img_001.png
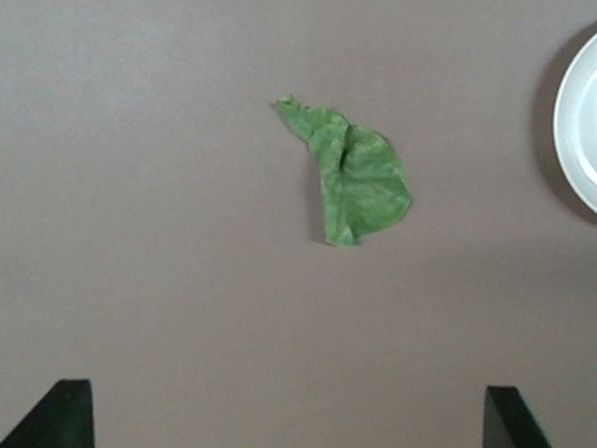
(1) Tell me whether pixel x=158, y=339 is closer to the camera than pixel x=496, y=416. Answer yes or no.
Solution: No
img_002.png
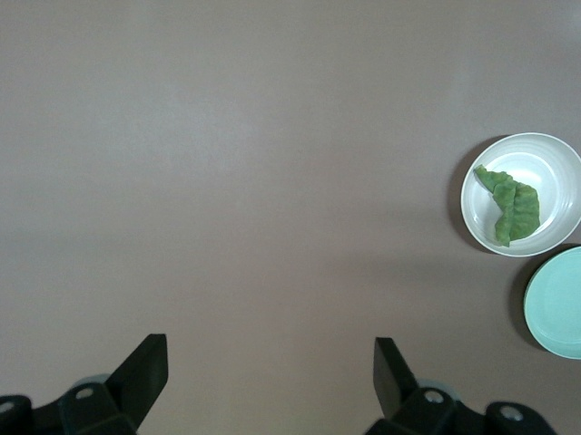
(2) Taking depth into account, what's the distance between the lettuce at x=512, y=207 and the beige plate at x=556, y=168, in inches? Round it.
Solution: 4
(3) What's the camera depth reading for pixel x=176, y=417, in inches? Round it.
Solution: 26
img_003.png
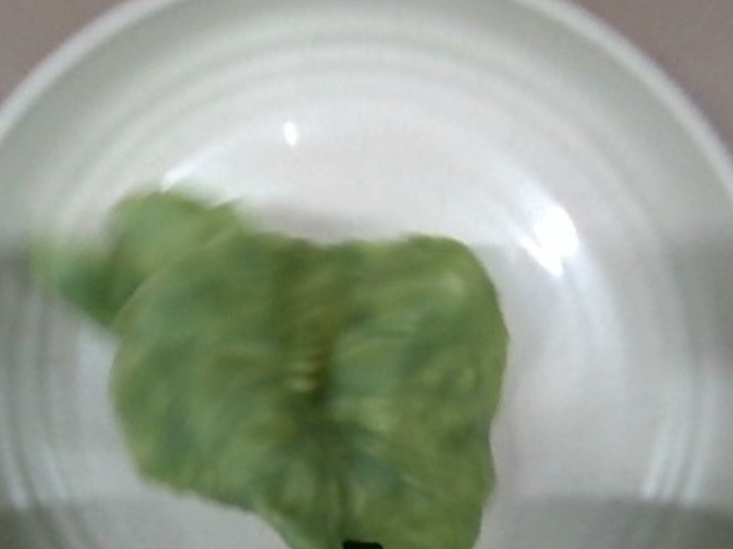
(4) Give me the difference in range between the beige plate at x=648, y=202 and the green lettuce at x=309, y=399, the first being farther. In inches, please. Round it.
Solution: 1
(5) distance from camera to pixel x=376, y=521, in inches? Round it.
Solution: 6
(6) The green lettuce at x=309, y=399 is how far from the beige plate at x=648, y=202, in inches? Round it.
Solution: 4
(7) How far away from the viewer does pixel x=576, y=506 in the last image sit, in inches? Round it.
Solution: 8
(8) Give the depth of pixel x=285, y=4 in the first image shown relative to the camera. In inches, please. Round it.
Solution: 23
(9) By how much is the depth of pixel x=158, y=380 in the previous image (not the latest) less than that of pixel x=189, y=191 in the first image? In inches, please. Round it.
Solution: 18
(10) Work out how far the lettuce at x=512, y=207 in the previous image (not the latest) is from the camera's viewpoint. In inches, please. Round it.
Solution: 22
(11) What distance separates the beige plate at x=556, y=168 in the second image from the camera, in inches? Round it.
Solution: 22
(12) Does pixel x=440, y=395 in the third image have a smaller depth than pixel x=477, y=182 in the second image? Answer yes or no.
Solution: Yes
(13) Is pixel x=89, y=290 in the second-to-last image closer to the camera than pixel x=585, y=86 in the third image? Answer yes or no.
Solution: No
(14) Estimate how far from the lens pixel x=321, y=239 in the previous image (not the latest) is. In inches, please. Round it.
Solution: 24
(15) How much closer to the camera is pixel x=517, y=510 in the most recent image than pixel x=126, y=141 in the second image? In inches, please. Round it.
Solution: 15
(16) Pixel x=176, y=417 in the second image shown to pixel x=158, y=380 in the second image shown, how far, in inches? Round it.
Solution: 25
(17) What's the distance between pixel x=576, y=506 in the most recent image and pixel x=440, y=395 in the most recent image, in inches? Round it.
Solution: 2
